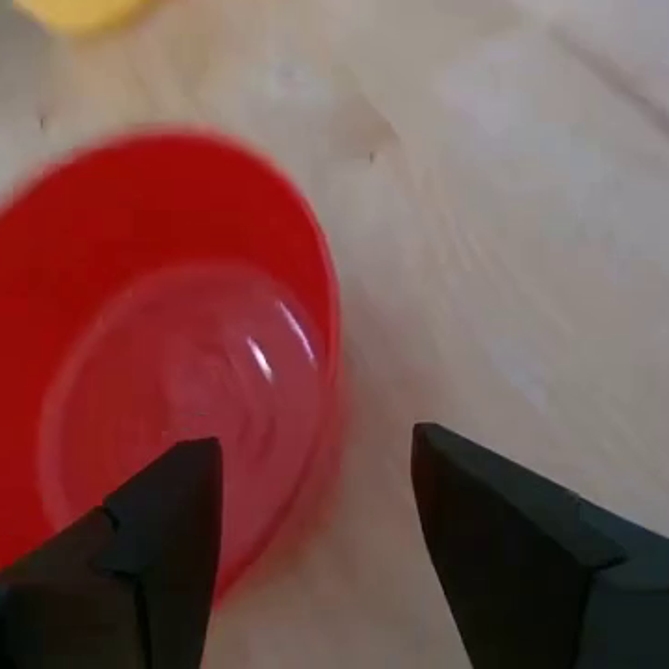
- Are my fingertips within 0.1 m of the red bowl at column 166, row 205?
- yes
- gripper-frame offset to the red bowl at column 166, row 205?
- left by 0.034 m / up by 0.034 m / forward by 0.068 m
